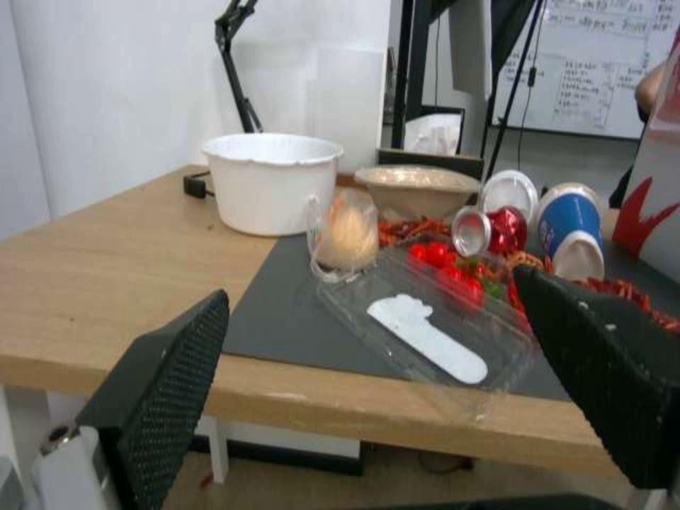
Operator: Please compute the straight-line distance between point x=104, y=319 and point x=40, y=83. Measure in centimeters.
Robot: 84 centimeters
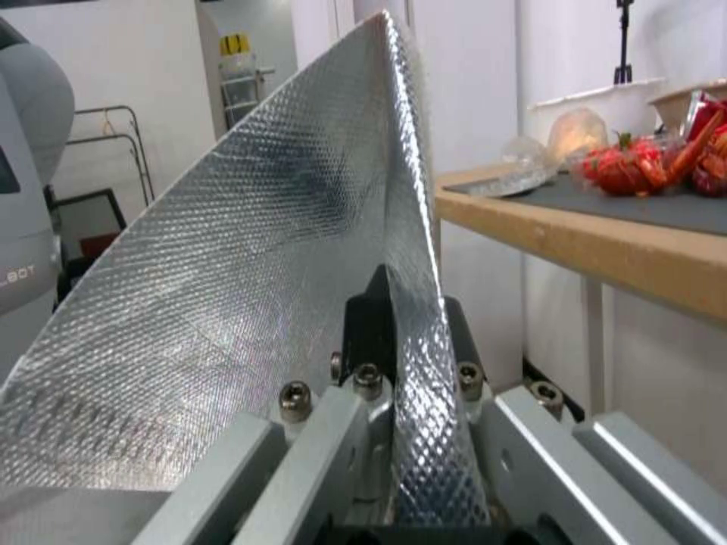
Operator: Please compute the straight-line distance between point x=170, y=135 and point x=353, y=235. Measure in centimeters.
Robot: 331 centimeters
